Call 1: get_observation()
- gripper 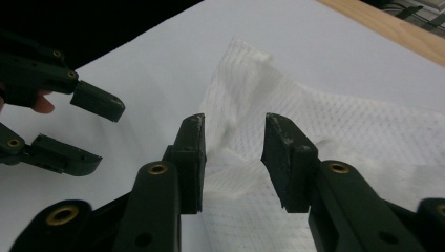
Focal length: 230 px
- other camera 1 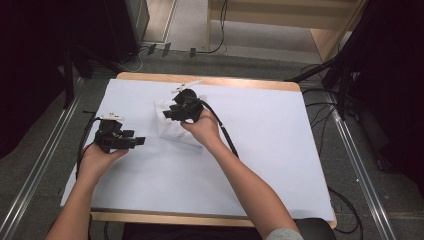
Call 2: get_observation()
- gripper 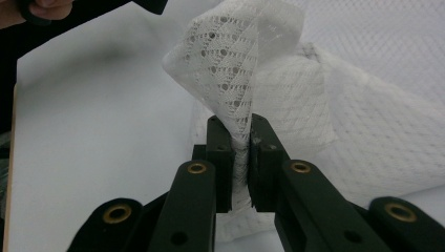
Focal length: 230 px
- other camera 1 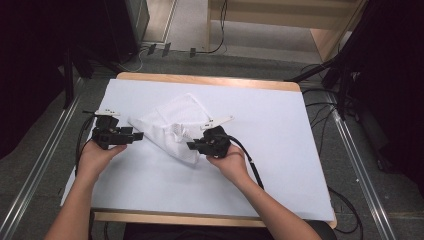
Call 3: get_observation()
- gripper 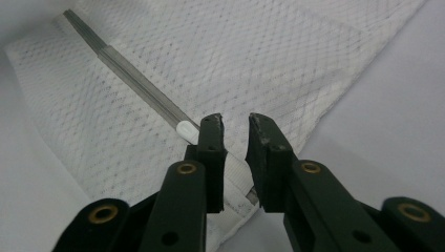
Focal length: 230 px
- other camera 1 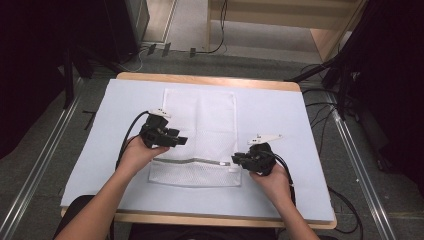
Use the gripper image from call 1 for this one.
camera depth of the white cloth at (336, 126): 211 millimetres.
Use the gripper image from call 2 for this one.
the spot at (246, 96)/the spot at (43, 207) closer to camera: The spot at (246, 96).
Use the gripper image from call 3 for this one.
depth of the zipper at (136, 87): 179 millimetres.
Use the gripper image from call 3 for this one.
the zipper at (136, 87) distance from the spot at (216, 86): 65 millimetres.
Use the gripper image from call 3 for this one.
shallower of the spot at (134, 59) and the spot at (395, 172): The spot at (395, 172).
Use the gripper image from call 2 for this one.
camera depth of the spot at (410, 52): 186 millimetres.
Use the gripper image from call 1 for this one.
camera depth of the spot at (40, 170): 247 millimetres.
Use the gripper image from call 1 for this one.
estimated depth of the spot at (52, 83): 178 millimetres.
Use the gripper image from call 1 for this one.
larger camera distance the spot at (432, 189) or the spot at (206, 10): The spot at (206, 10).
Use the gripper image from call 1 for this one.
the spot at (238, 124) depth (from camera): 232 millimetres.
